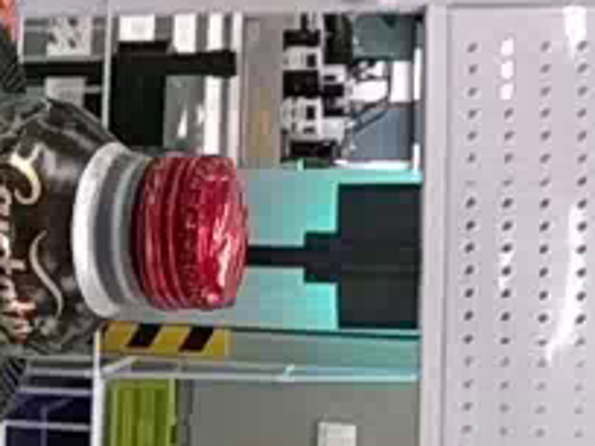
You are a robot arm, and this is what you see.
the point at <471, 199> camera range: 46.1 centimetres.
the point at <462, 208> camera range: 46.0 centimetres.
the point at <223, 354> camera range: 205.2 centimetres.
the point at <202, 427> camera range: 211.5 centimetres.
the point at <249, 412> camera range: 209.9 centimetres.
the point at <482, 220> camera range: 45.9 centimetres.
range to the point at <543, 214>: 45.8 centimetres.
